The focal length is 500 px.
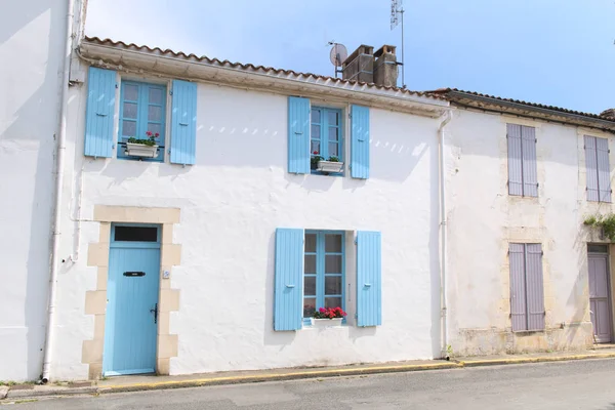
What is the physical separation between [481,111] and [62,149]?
7792 mm

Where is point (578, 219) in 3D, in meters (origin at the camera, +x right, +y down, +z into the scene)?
(6.00, 0.33, 10.96)

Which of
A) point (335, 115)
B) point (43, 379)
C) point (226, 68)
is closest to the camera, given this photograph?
point (43, 379)

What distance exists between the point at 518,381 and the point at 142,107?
7257mm

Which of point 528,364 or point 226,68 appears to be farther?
point 528,364

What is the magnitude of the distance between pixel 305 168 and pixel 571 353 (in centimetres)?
688

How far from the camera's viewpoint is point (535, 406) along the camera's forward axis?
20.8 ft

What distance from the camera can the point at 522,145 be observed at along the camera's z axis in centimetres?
1054

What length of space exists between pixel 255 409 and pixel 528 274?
6.75m

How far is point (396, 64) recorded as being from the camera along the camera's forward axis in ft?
33.3

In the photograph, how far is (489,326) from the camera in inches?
379

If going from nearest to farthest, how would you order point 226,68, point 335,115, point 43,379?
1. point 43,379
2. point 226,68
3. point 335,115

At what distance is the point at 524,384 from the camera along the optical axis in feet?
25.0

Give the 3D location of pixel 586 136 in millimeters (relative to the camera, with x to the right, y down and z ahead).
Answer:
(6418, -1566, 11375)

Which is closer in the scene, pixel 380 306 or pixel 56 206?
pixel 56 206

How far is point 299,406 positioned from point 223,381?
4.67ft

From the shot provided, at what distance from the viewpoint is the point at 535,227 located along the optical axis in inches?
411

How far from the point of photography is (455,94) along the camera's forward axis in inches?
383

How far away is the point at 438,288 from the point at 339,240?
210cm

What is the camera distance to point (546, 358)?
959cm

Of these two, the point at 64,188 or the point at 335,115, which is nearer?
the point at 64,188

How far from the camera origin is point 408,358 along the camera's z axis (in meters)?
8.79

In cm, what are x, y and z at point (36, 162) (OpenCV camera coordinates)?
(-372, -58, 680)
